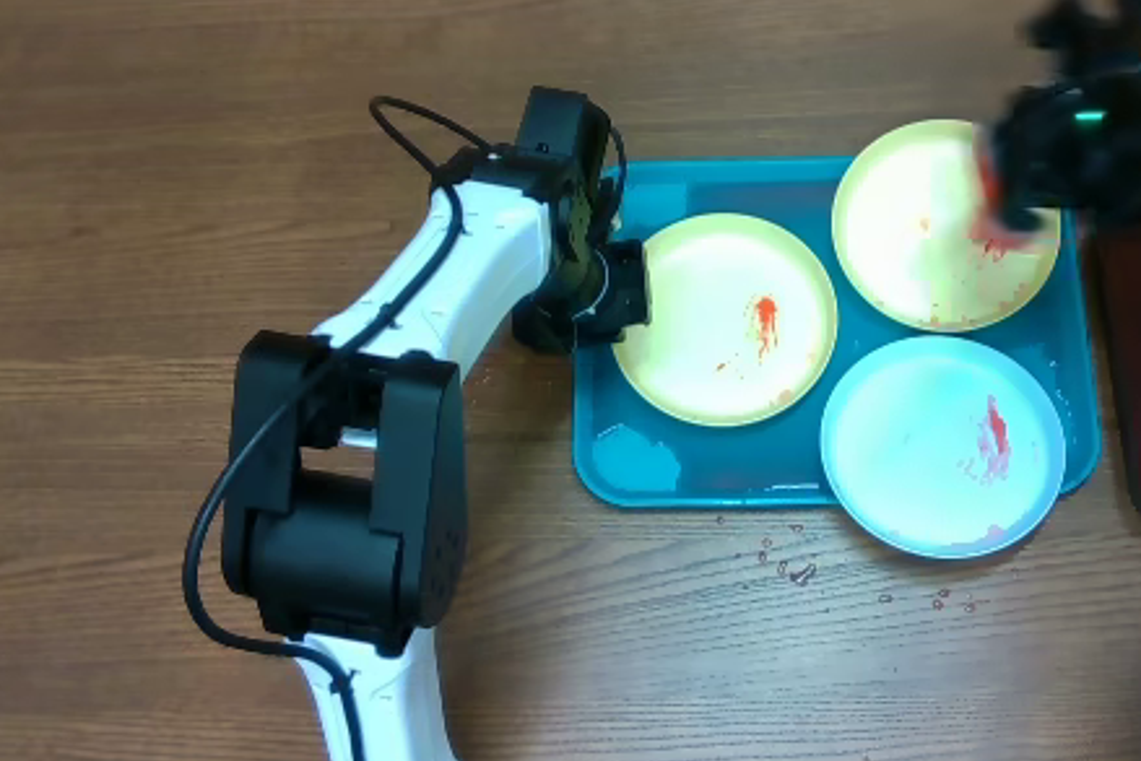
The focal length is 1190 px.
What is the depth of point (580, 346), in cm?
87.2
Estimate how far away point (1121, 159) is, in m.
0.693
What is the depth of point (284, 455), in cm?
51.0
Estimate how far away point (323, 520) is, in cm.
51.8
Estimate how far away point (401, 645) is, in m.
0.536
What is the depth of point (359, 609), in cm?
52.2
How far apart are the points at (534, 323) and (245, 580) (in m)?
0.368
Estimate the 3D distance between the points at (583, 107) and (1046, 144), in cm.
29.2
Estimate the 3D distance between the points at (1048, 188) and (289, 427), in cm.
45.5
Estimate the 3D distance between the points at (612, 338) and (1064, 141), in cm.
34.3
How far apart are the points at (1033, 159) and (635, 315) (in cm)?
29.4
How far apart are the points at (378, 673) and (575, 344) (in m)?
0.353
